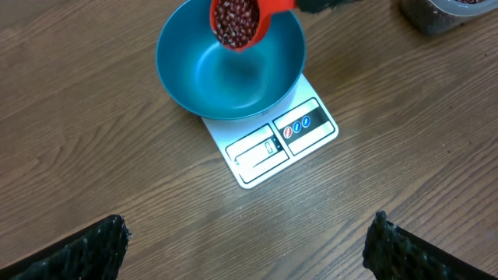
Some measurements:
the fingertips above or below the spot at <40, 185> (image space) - Below
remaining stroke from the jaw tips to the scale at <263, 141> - 9.1 inches
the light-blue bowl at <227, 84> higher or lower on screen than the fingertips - Higher
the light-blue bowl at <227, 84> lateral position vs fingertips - Left: 1.2 inches
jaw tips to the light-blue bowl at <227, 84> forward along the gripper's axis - 10.6 inches
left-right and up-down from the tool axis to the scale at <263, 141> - Right: 0.7 inches, down: 3.0 inches
